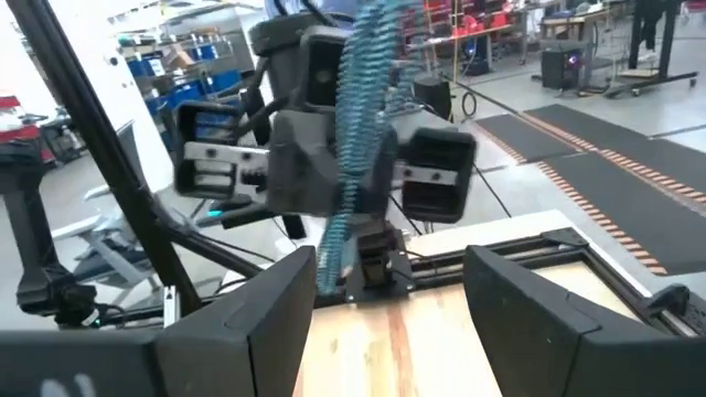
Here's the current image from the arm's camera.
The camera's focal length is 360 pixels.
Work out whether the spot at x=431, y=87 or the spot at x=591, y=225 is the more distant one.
the spot at x=431, y=87
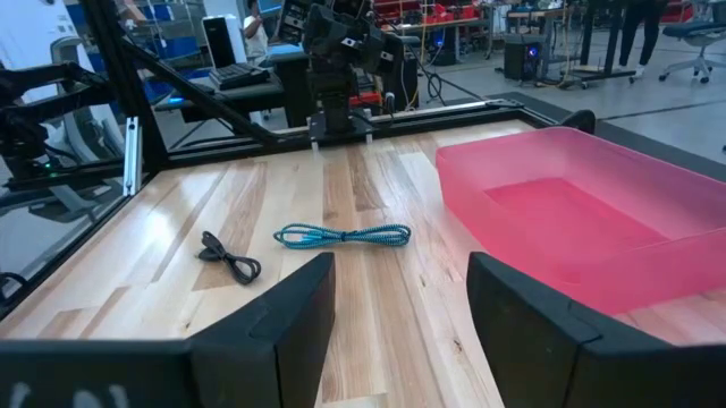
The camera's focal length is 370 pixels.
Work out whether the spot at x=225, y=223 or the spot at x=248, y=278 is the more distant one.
the spot at x=225, y=223
